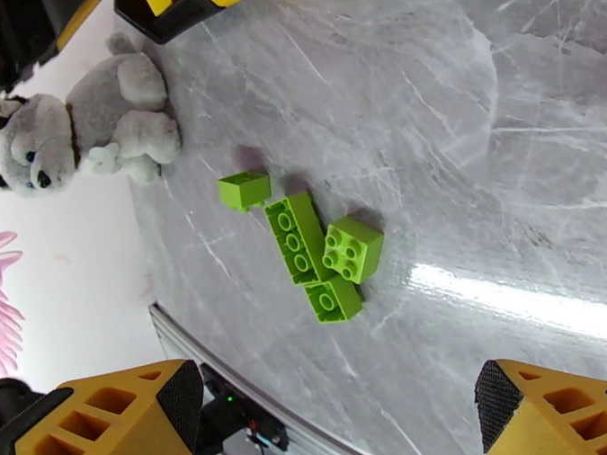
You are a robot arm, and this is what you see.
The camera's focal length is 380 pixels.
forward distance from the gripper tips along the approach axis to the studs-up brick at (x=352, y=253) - 13.7 centimeters
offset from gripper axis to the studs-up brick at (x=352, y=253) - 0.8 centimeters to the right, 5.6 centimeters down
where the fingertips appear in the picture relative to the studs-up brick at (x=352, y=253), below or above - below
